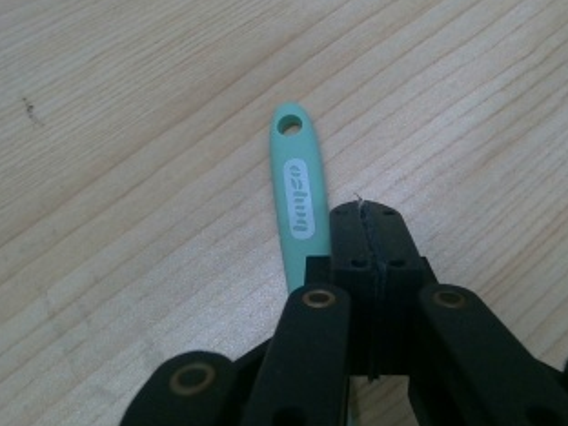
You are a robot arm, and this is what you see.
depth at point (97, 255) = 5 in
sensor-to-wooden table at (97, 221) distance = 5 in
far object the teal utensil handle vs point (466, 308) = The teal utensil handle
